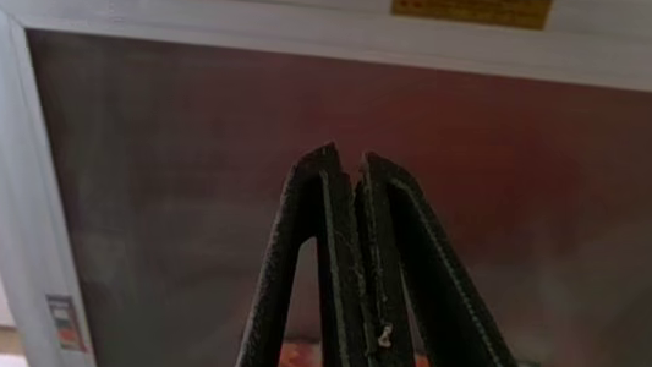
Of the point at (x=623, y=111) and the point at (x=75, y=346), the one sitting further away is the point at (x=75, y=346).
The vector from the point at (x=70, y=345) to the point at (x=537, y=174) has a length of 471 mm.
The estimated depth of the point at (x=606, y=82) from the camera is 502 mm.
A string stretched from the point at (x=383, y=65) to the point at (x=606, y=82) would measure 137 mm.
